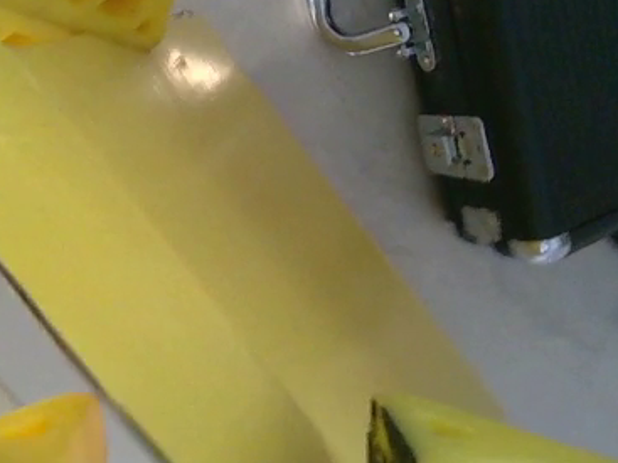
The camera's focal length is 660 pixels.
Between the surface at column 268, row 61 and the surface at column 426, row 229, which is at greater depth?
surface at column 426, row 229
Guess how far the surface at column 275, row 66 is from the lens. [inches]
10.8
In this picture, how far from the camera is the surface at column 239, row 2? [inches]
10.3
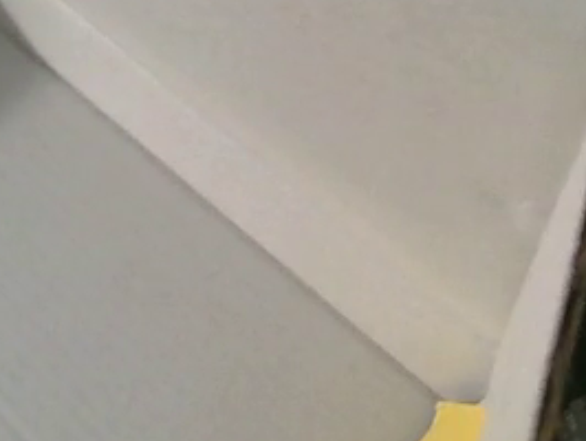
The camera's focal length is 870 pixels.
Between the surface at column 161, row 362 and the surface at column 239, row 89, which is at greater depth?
surface at column 161, row 362
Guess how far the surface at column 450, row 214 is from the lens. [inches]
4.7
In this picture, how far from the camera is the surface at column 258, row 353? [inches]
9.2
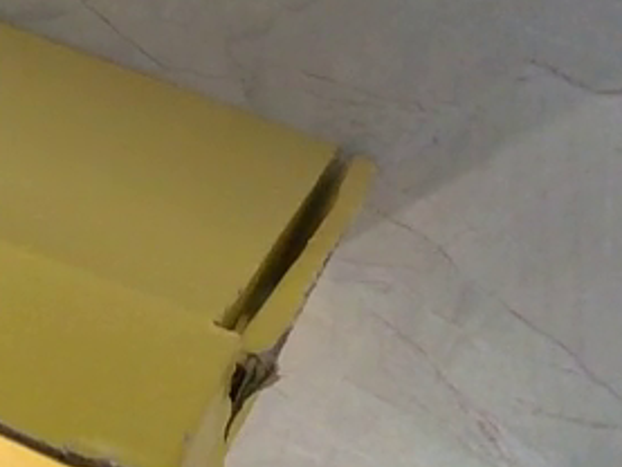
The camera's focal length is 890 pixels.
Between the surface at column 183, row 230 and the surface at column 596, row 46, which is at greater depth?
surface at column 596, row 46
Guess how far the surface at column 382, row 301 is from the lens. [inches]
9.4
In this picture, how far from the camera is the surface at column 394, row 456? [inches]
9.7
